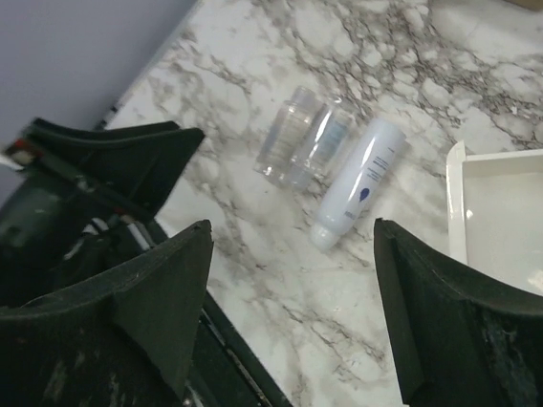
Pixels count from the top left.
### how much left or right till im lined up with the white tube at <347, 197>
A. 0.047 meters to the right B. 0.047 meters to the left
A

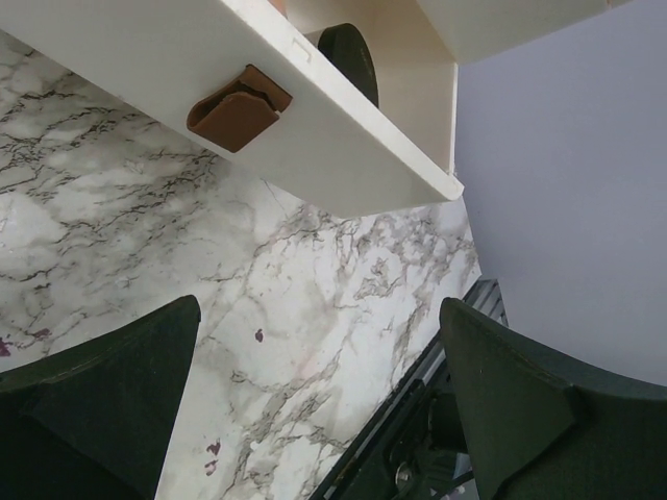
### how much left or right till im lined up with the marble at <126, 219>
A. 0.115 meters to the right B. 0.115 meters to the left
B

